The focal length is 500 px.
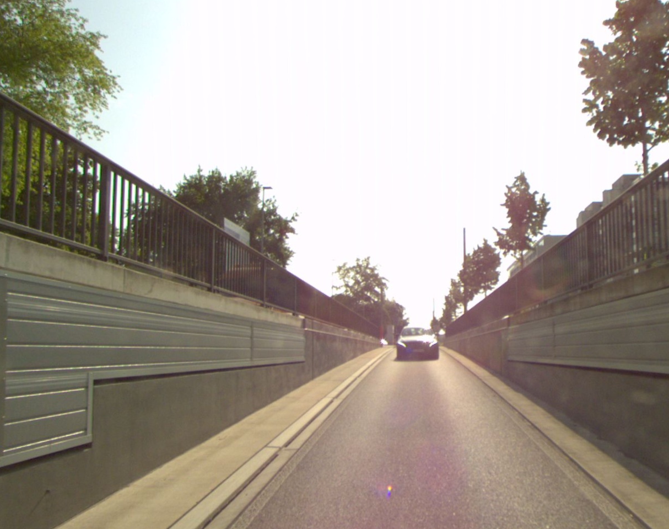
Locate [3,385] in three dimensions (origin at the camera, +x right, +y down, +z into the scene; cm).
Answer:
(-209, 80, 357)

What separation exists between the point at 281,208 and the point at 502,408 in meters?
39.7

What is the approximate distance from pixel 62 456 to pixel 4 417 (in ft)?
2.21

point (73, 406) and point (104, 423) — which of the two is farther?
point (104, 423)

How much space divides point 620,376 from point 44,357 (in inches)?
203

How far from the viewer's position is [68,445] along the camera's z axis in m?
4.12

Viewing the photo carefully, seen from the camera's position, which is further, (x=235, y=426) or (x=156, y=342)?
(x=235, y=426)

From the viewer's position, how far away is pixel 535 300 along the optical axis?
9.57 meters

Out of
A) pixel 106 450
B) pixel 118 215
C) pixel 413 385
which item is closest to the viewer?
pixel 106 450

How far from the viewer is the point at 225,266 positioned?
8.07 m

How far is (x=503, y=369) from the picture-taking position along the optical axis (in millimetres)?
11749

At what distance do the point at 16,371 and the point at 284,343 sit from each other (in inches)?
266

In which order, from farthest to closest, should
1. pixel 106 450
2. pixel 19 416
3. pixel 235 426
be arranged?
1. pixel 235 426
2. pixel 106 450
3. pixel 19 416

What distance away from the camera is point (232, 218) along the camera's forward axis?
4453 cm

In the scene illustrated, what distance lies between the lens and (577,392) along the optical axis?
242 inches

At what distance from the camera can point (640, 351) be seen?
4.33 metres

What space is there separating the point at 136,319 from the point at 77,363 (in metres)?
0.90

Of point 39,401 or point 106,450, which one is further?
point 106,450

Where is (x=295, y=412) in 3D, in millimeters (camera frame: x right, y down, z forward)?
(-630, 2659, 8999)

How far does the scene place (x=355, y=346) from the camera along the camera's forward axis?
21.4 metres

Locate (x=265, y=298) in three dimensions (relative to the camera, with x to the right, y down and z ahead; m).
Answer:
(-1.23, 0.67, 9.96)

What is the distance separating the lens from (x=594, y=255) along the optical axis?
6273 millimetres

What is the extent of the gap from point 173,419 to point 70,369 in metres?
1.75
